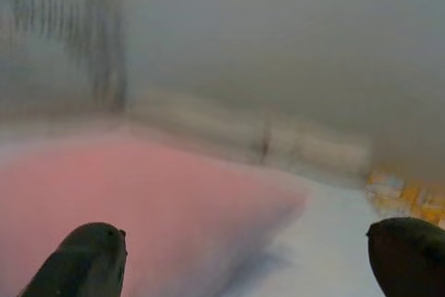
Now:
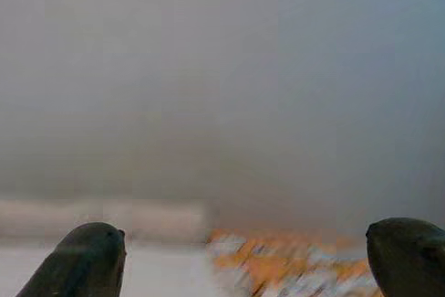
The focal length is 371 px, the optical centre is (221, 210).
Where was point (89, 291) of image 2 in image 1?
on the gripper
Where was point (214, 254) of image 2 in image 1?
[375, 195]
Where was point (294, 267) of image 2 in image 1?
out of view
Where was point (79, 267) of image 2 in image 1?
on the gripper
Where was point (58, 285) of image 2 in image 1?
on the gripper
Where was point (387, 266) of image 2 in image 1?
on the gripper
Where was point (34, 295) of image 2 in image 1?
on the gripper
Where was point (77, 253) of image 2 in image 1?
on the gripper
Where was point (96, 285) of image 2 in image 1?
on the gripper
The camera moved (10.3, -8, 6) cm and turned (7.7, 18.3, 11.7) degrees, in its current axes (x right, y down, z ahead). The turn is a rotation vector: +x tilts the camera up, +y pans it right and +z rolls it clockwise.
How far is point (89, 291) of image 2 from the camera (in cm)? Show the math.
In image 1: it moves with the camera, so can't triangulate
Depth ≈ 7.3 cm
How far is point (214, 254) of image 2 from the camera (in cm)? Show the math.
In image 1: (375, 195)
Lens distortion: small
With the camera's turn undone = (375, 195) rotated by (-7.7, -18.3, -11.7) degrees = (248, 227)
Shift in x = 248 − 214 = 34 px
Pixels from centre = 248 − 221 = 27 px
Depth = (focal length × move right − pixels from centre × move ahead) ÷ shift = (371 × 10.3 − 27 × 6) ÷ 34 = (3821.3 − 162) ÷ 34 = 3659.3 ÷ 34 = 107.6 cm
